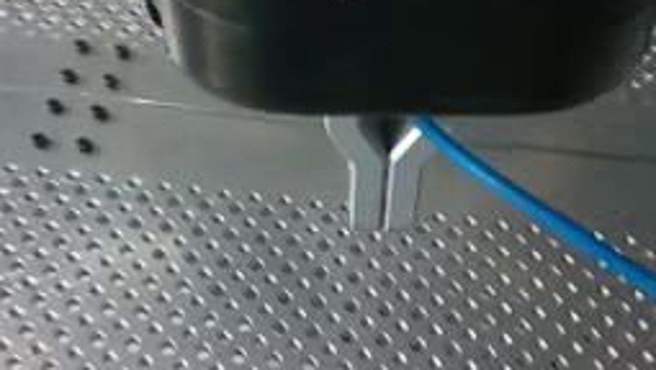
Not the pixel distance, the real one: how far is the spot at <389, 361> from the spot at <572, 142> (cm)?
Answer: About 21.3 centimetres, straight-line.
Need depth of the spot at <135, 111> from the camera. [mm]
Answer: Looks like 543 millimetres.
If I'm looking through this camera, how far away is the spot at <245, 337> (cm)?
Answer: 44.6 centimetres from the camera.
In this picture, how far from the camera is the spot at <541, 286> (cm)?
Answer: It's 47.6 centimetres away.
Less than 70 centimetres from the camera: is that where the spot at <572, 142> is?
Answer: yes
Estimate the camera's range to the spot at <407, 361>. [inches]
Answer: That's 17.4 inches.
